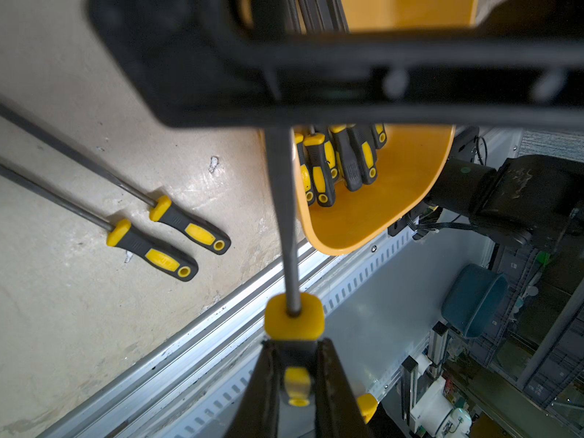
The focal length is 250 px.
From the camera's viewpoint, is the spot at pixel column 189, row 258 closer in than the spot at pixel column 412, row 246? Reply YES or NO.
Answer: YES
From the camera's viewpoint, is the spot at pixel column 125, row 206 closer in than the spot at pixel column 220, row 180? Reply YES or NO.
Answer: YES
From the camera's viewpoint, is the spot at pixel column 180, row 230 closer in than the spot at pixel column 405, row 266? Reply YES or NO.
Answer: YES
Depth estimate for the spot at pixel column 465, row 262, please. A rough figure will do. Reply in plain English.
Answer: Roughly 52 centimetres.
Any idea how far the spot at pixel column 405, row 266 is from the spot at pixel column 220, row 180? A rough figure will do. Reply in plain English.
Answer: approx 32 centimetres
